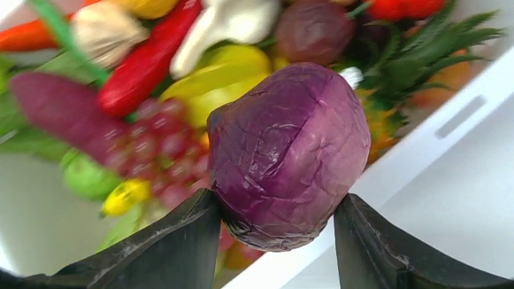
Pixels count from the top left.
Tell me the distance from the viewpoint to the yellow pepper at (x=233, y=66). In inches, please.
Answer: approximately 11.0 in
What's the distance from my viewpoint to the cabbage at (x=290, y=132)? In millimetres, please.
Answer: approximately 117 mm
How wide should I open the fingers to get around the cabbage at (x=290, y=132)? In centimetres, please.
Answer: approximately 5.7 cm
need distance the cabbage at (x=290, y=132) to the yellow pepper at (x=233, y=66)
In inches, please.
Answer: approximately 6.9 in
